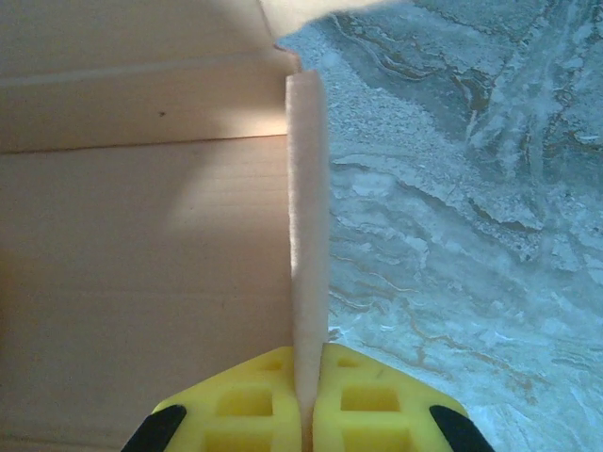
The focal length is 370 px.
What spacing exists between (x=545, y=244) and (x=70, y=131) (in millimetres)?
221

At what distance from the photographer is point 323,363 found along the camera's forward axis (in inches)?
3.13

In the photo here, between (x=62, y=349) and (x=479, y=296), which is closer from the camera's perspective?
(x=62, y=349)

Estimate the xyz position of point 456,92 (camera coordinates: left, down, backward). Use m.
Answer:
(-0.095, -0.082, -0.225)

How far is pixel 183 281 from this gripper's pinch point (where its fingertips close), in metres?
0.04

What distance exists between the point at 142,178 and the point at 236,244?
37 millimetres

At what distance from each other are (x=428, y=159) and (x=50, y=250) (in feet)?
0.62

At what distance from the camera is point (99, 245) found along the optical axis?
115mm

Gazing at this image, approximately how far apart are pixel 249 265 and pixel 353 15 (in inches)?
8.56

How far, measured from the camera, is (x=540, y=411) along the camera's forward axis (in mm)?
175

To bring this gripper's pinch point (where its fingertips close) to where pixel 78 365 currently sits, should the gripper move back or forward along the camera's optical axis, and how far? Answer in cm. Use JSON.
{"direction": "forward", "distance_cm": 2.0}

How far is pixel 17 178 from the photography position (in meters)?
0.12

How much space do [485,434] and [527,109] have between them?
18.0cm

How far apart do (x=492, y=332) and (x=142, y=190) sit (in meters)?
0.18

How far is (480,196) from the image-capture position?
206 mm

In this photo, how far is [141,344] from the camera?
0.362 ft

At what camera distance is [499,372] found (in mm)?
182

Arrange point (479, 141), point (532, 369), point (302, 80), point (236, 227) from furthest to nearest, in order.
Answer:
point (479, 141) > point (532, 369) > point (236, 227) > point (302, 80)

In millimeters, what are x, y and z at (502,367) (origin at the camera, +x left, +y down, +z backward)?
(-100, 71, -182)

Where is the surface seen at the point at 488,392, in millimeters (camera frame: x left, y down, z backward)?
(-92, 82, -180)

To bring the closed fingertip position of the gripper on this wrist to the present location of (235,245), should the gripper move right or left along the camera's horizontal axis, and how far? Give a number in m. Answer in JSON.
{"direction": "left", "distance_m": 0.021}

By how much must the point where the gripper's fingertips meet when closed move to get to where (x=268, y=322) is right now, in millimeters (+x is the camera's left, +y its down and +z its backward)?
(11, -8, -12)

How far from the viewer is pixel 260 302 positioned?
10.6 centimetres

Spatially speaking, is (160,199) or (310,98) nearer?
(310,98)

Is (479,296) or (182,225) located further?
(479,296)

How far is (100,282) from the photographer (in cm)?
11.4

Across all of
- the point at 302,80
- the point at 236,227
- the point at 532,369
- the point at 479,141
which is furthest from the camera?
the point at 479,141
